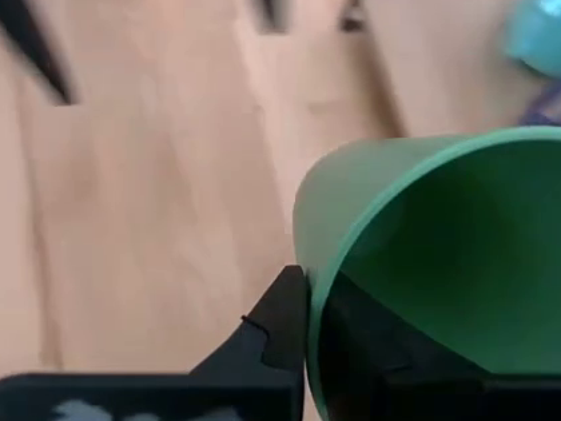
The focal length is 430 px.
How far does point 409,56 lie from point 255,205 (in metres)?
0.17

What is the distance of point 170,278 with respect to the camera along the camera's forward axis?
327 millimetres

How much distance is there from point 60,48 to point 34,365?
0.26m

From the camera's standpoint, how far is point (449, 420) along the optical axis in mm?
41

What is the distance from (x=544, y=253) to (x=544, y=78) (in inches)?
11.95

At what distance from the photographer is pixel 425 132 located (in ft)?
1.11

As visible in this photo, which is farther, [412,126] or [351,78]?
[351,78]

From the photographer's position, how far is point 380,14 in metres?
0.36

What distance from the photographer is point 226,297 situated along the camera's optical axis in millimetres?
330

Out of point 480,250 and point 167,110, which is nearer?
point 480,250

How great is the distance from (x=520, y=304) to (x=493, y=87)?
278 mm

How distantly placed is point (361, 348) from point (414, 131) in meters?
0.30

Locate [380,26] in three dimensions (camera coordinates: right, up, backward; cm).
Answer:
(8.2, 15.2, -35.7)

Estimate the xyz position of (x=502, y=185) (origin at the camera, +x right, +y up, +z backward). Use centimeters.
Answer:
(6.9, 0.8, -13.6)

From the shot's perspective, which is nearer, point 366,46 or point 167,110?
point 167,110

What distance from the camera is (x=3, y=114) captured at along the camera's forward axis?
13.33 inches

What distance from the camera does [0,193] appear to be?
323mm

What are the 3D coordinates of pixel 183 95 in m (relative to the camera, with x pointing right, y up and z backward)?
(-0.083, 0.099, -0.366)

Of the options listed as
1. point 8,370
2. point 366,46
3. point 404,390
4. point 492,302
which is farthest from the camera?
point 366,46

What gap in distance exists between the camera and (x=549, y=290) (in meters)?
0.13

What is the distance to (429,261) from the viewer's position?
16.7 centimetres

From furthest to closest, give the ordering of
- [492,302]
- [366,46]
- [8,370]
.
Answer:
[366,46]
[8,370]
[492,302]

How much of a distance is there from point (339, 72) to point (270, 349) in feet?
1.20
